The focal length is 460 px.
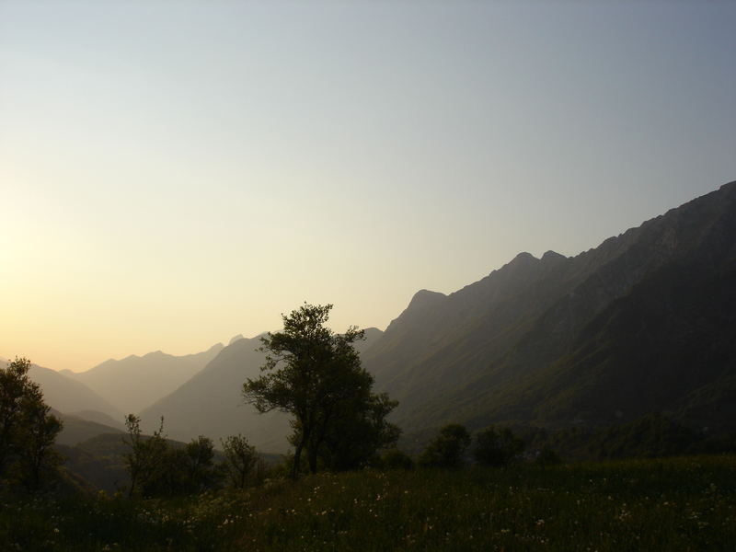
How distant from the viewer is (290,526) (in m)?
14.6

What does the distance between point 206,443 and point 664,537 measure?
63.5m

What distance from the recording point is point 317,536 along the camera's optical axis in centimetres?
1330

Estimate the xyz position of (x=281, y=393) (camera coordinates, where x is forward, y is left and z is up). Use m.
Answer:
(32.34, 5.99, -8.17)

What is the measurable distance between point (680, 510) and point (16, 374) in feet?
177

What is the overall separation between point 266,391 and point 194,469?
120ft

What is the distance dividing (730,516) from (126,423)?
43.2m

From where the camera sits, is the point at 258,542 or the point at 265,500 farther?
the point at 265,500

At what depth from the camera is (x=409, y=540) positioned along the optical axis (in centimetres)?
1153

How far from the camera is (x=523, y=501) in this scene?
14.2 meters

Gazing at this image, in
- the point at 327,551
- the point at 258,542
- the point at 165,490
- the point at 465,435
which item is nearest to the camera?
the point at 327,551

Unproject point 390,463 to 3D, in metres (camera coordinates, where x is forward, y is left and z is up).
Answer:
(62.12, -3.01, -25.04)

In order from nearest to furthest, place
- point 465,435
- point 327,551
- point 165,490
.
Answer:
point 327,551, point 165,490, point 465,435

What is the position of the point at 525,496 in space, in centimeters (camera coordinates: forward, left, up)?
(1490, -506, -707)

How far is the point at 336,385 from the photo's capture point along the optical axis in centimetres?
3325

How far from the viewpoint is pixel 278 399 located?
107 ft

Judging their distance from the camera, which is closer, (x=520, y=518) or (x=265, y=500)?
(x=520, y=518)

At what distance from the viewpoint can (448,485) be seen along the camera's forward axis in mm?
17984

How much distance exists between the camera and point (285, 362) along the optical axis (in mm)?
33969

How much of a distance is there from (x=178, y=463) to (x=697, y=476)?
59219 mm

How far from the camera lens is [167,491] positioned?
178ft

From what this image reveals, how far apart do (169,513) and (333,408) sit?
1776cm

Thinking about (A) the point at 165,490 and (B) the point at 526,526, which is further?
(A) the point at 165,490
